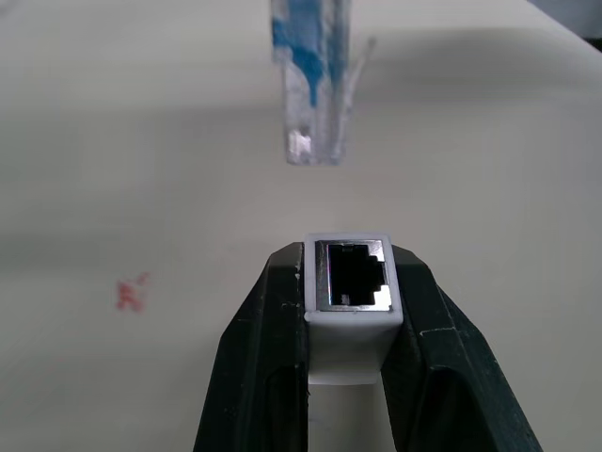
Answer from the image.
**At what distance from the camera does the white coupler at (x=351, y=283) appear, in inches? A rough figure will do.**
3 inches.

**Please report the distance between the lens and pixel (x=379, y=313). (Unit: inches) A rough figure will do.**
3 inches.

**In this photo, does pixel (x=330, y=255) lie less than 1 inch from the point the shot was taken from? Answer yes or no.**
No.

**Along the viewing direction, how far away is pixel (x=350, y=372), in inches? A rough figure will do.**
3 inches.

**Judging from the image, how far is pixel (x=355, y=332) from pixel (x=325, y=391), in inches? A rough figure will do.**
1 inch.

**Compute the norm of the vector from pixel (x=265, y=324) to pixel (x=350, y=372). (Unit: inches) A rough figure will do.**
1 inch.

**closer one? pixel (x=325, y=391) / pixel (x=265, y=324)**
Pixel (x=265, y=324).

